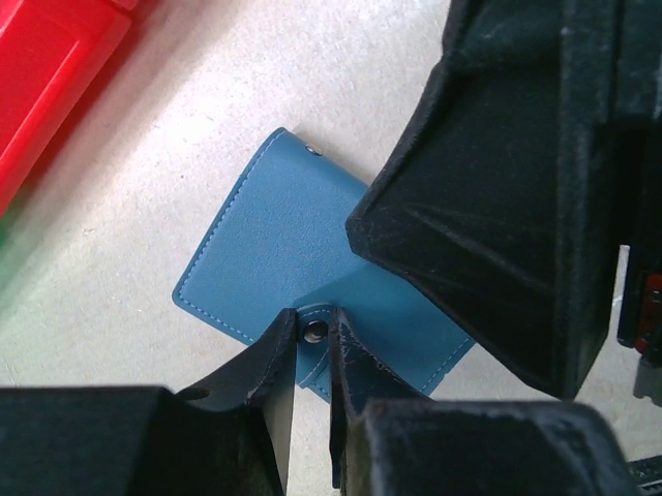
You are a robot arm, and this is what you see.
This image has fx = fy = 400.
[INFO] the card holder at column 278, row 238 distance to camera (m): 0.148
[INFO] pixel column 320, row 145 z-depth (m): 0.157
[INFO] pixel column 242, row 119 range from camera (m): 0.161
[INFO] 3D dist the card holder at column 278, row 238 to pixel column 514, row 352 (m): 0.091
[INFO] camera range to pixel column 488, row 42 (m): 0.057
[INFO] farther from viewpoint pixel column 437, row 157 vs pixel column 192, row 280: pixel column 192, row 280
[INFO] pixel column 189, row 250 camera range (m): 0.178
